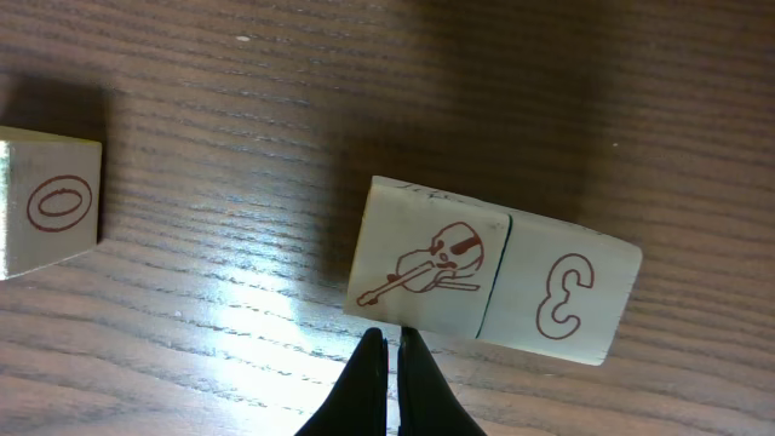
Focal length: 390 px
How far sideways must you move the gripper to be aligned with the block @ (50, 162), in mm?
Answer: 78 mm to the left.
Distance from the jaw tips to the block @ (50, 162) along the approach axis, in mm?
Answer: 15 mm.
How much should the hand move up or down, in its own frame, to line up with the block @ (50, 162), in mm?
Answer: 45 mm up.
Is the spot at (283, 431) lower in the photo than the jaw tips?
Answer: Yes.
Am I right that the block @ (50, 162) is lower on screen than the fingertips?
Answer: No.
